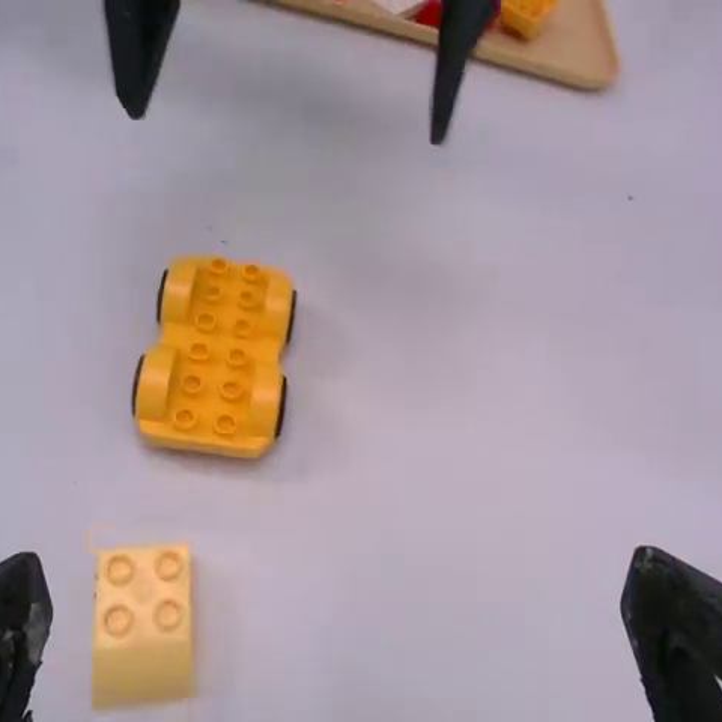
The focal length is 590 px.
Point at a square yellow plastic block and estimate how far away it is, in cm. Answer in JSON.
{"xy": [143, 590], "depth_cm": 19.9}
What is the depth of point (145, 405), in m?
0.228
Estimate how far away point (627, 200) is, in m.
0.406
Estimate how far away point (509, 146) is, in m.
0.411
